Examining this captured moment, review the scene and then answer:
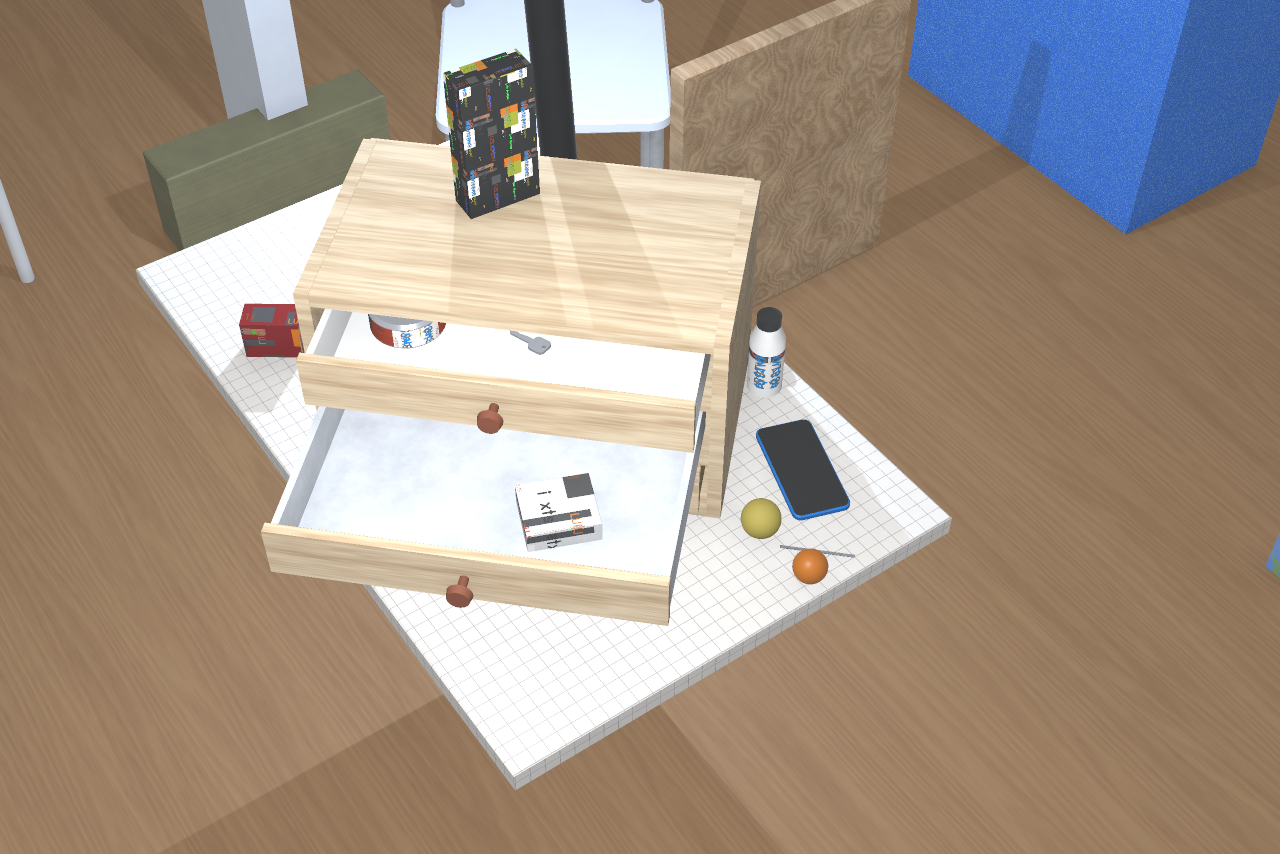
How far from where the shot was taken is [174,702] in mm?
2800

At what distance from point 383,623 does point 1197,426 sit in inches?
61.91

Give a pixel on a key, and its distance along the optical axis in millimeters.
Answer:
(534, 343), 1856 millimeters

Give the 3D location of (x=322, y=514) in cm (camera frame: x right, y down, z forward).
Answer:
(-33.9, 9.3, 180.8)

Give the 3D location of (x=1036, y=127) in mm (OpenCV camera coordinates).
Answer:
(864, -653, 3691)

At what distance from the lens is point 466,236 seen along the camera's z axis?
1856mm

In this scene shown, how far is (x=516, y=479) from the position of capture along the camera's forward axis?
184.2 centimetres

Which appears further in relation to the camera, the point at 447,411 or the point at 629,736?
the point at 629,736

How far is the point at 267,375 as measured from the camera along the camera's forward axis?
2.100 m

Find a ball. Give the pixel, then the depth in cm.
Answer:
(810, 566), 185.0 cm

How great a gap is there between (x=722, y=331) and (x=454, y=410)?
0.955 feet

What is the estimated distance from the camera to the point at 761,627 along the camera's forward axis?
1.838 m

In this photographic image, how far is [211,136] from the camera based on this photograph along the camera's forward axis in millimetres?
3482

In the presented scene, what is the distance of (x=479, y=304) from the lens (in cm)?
178.1

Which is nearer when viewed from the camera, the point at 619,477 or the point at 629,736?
the point at 619,477

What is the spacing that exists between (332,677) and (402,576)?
1174 mm

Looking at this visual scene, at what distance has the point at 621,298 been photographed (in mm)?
1787

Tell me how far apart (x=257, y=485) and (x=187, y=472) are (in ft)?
0.455
